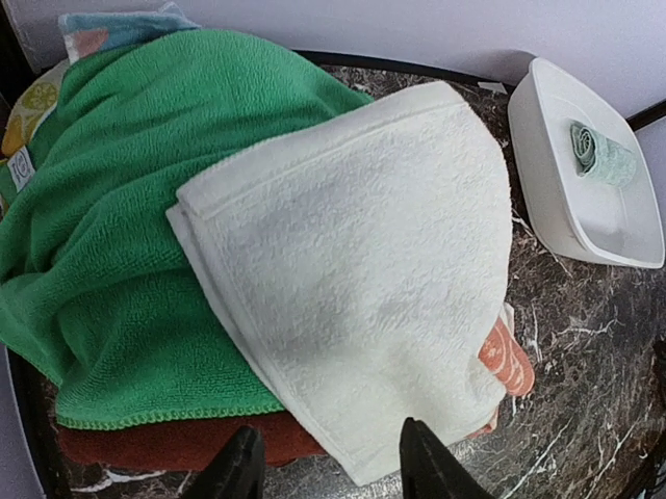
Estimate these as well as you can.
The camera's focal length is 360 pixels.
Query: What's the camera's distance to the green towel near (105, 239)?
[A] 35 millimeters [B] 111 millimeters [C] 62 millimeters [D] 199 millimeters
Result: [B]
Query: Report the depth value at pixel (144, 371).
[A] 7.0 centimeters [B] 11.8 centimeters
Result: [B]
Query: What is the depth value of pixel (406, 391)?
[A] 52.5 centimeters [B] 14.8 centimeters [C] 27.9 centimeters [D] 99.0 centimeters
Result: [B]
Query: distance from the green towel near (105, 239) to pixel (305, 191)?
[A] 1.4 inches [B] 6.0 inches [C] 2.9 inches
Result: [C]
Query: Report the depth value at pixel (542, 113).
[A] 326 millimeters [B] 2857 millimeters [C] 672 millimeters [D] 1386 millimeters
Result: [A]
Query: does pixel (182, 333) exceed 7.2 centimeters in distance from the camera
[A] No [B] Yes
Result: [B]
